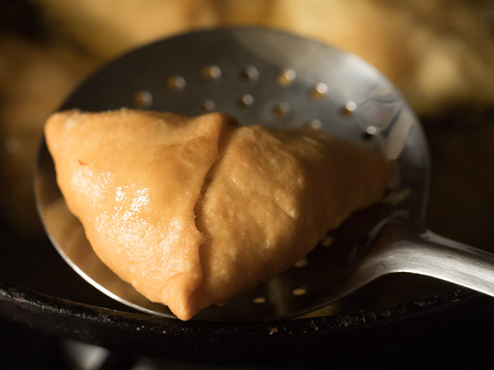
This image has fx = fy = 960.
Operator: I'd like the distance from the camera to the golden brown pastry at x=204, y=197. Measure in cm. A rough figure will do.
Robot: ~26 cm
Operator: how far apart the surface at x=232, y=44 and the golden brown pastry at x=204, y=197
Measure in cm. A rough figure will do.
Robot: ~9 cm
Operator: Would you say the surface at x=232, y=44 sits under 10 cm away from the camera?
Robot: nope
